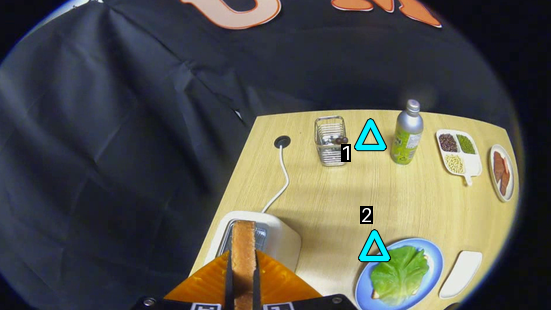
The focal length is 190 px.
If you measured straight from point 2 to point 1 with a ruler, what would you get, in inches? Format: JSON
{"estimate_in": 13.3}
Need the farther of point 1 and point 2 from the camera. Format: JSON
{"estimate": "point 1"}
